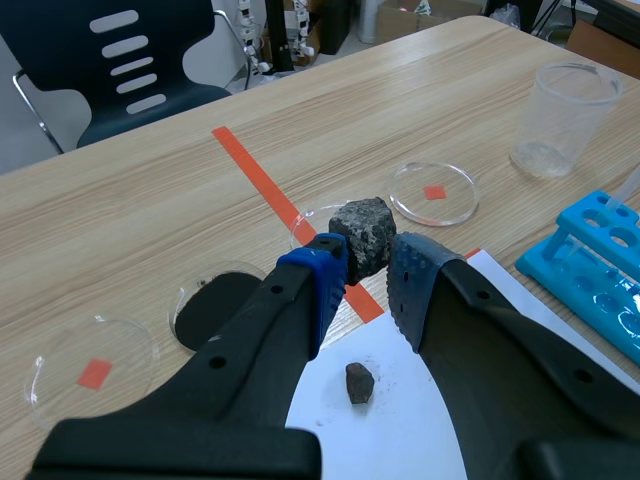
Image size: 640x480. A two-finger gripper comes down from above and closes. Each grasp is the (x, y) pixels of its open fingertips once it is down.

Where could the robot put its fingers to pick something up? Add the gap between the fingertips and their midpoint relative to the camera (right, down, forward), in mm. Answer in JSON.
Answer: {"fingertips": [[330, 385], [387, 383]], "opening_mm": 40, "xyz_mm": [25, 99, 282]}

